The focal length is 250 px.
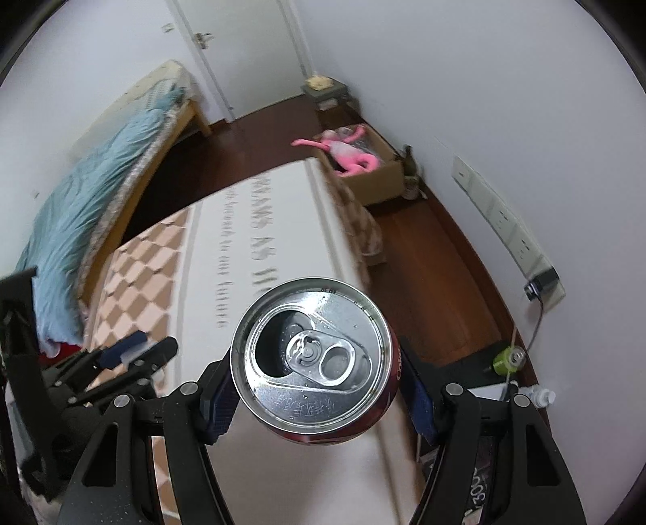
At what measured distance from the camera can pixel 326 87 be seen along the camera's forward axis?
1062mm

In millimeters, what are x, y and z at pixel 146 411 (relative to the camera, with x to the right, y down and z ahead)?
(-62, 49, 62)

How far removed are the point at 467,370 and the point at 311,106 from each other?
2075 mm

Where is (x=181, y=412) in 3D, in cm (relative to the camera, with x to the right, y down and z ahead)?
(-4.4, 4.3, 6.0)

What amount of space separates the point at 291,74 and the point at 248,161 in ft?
4.048

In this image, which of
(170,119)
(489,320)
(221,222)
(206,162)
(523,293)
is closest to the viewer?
(221,222)

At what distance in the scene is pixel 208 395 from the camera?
0.236ft

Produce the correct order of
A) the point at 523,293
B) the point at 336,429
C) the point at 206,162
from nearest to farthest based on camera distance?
the point at 336,429 → the point at 523,293 → the point at 206,162

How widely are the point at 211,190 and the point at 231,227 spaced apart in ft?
3.852

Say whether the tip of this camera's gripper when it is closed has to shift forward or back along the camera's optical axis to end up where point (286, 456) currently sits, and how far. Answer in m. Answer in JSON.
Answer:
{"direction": "forward", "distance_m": 0.055}

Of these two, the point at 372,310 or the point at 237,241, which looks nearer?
the point at 372,310

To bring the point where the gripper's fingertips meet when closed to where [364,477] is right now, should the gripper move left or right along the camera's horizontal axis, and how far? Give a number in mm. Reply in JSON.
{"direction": "right", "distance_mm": 36}

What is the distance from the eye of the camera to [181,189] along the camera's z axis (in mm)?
1485

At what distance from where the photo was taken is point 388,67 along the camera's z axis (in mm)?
625

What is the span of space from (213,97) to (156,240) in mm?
2181

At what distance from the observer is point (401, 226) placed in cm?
83.3

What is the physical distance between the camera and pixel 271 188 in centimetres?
39.5

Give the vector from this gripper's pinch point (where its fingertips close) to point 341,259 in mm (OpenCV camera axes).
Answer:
(22, -53, 154)

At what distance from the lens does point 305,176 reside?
39.0 cm

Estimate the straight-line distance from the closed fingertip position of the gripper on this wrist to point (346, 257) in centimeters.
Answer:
16.9

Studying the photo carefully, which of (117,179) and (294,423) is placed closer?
(294,423)

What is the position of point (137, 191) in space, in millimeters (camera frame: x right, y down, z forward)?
(-869, -393, 892)

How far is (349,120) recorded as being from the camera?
1.232 meters

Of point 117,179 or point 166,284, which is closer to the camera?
point 166,284

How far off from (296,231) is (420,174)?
27.64 inches

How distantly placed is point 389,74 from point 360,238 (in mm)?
629

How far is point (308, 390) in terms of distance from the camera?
7.8cm
